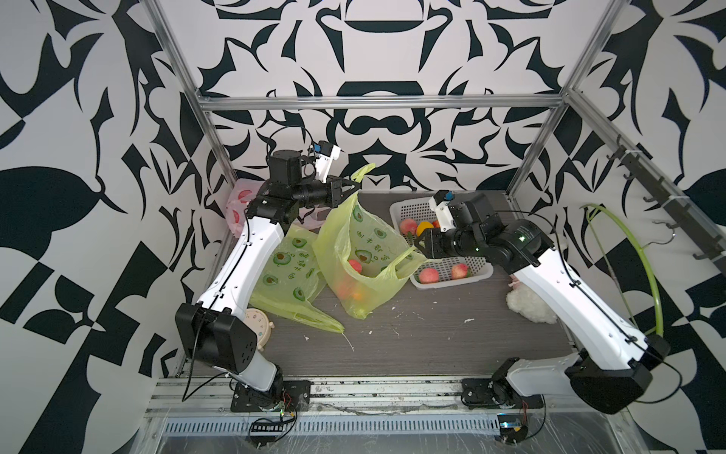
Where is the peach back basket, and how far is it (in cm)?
(459, 270), 92.5 cm
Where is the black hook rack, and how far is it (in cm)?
(683, 216), 55.6 cm
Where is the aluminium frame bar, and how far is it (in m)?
(204, 101), 0.930 m
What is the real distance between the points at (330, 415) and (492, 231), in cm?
60.7
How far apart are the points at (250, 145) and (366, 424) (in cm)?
98.2
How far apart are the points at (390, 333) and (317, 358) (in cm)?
22.2
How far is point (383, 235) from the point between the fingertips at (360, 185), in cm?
15.1
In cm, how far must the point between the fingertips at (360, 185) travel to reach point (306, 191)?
15.1
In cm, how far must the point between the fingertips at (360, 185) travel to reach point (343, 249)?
16.8
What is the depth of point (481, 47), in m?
0.84
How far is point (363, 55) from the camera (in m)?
0.85
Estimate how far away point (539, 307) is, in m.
0.83
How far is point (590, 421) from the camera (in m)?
0.72
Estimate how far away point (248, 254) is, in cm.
48.3
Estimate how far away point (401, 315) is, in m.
0.89
